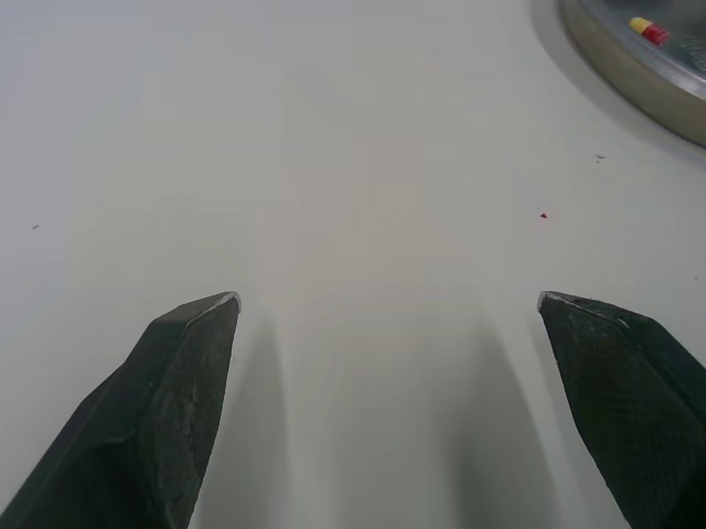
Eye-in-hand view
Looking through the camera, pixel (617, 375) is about 7.3 cm away.
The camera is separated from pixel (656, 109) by 17.4 cm.
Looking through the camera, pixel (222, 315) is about 8.8 cm away.
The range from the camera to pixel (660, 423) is 6.3 cm.
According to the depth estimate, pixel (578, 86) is 18.4 cm from the camera.
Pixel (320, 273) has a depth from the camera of 12.9 cm.
